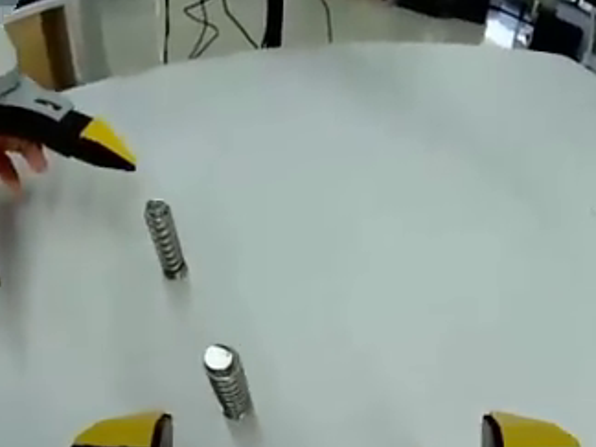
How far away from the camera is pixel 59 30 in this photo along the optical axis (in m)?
1.56

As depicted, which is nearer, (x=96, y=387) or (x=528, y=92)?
(x=96, y=387)

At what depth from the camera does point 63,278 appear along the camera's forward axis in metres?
0.24

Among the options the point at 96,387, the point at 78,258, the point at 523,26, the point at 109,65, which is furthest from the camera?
the point at 523,26

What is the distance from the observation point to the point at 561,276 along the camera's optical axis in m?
0.26

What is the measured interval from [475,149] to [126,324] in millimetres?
370

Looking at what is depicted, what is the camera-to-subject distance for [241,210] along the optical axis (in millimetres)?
297

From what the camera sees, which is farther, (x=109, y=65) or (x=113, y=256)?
(x=109, y=65)

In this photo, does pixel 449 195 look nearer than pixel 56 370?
No

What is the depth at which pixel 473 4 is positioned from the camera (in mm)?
3755

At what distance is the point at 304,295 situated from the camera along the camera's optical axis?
0.788 ft

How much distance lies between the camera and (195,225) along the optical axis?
28.4 centimetres

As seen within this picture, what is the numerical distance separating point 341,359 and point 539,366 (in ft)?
0.43

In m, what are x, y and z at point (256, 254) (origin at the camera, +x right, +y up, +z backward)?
(-0.028, -0.021, -0.264)

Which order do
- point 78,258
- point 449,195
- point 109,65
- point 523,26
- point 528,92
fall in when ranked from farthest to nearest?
1. point 523,26
2. point 109,65
3. point 528,92
4. point 449,195
5. point 78,258

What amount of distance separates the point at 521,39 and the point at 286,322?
4.57 m

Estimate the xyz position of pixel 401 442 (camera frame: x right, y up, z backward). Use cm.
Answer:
(5.2, -11.1, -17.1)

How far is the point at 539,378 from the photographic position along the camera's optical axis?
0.19m

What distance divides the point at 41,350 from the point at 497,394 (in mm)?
280

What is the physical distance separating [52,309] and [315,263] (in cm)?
18.5

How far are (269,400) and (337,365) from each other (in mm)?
43

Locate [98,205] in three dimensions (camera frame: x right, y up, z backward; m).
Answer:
(-0.169, 0.018, -0.300)

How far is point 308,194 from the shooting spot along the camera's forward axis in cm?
31.4
